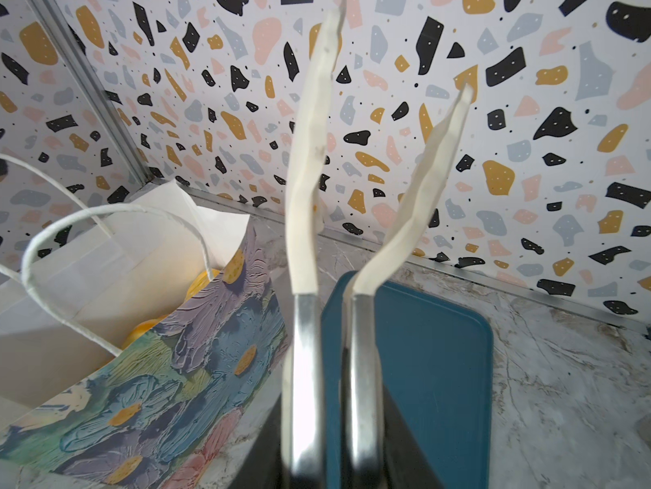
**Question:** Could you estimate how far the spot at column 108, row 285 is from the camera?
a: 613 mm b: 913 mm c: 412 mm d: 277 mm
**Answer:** d

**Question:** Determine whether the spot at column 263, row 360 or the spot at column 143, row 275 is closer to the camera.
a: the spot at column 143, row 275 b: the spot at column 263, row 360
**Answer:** a

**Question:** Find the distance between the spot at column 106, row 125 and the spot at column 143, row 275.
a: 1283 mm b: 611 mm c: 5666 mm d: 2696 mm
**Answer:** b

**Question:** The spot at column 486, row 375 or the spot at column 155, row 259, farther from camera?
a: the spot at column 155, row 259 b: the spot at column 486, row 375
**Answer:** b

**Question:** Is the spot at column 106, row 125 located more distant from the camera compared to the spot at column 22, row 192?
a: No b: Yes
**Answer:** b

